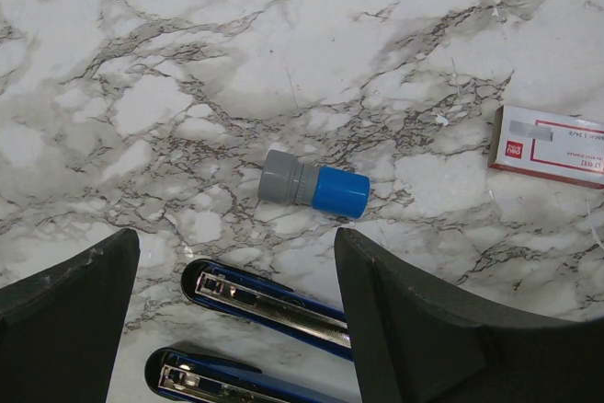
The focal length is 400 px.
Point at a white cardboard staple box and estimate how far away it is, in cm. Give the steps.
Location: (558, 147)
Endpoints: (549, 179), (560, 115)
Apparent size = √((560 − 549)² + (179 − 115)²) = 65 px
Actual size ≈ 4.0 cm
Distance from the camera = focal length × actual size ÷ apparent size = 400 × 4.0 ÷ 65 = 24.6 cm
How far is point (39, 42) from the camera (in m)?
0.30
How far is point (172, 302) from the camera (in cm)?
26.2
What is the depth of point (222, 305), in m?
0.23
